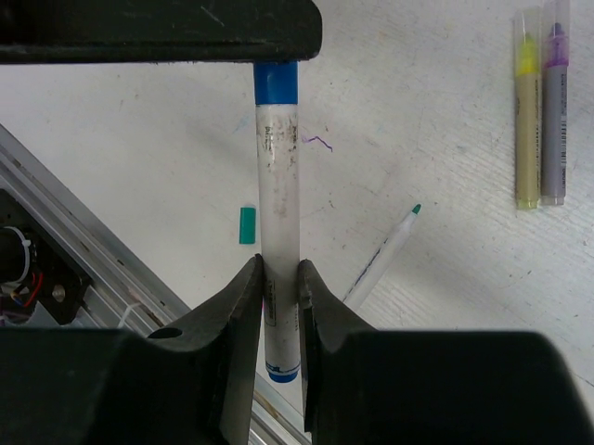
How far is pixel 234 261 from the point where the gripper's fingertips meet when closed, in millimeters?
173

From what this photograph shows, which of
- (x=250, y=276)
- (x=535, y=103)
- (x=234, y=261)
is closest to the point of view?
(x=250, y=276)

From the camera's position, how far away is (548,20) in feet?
0.702

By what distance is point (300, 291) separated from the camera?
0.110m

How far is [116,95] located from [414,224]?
0.319 meters

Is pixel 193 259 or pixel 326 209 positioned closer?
pixel 326 209

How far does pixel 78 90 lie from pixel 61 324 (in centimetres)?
26.2

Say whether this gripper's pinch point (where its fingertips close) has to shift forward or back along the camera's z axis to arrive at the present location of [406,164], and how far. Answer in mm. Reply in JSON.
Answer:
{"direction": "forward", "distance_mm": 104}

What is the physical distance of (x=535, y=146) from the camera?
0.214m

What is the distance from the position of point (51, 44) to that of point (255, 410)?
1.030 ft

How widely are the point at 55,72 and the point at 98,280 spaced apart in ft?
0.789

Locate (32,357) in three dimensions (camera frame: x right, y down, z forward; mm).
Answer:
(-24, 12, 33)

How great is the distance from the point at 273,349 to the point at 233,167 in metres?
0.198

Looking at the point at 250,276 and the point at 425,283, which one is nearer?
the point at 250,276

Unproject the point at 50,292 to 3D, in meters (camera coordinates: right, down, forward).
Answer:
(-0.283, 0.074, 0.412)

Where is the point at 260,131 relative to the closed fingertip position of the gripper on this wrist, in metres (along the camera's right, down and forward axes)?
(-0.006, -0.050, -0.026)

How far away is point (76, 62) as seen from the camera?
0.084m

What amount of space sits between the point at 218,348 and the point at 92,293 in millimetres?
403

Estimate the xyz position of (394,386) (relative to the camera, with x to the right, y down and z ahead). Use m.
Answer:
(0.009, 0.014, 0.032)

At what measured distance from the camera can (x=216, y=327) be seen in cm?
8.0

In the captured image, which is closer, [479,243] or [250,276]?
[250,276]

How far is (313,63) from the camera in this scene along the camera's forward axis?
11.00 inches

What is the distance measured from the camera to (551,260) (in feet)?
0.722

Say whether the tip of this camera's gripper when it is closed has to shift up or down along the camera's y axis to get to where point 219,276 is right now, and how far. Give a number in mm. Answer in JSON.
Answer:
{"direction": "down", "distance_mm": 27}

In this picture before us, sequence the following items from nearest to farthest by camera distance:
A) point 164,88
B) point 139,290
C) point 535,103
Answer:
point 535,103 < point 164,88 < point 139,290

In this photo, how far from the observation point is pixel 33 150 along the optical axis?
0.428 metres

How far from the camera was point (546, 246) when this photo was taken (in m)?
0.221
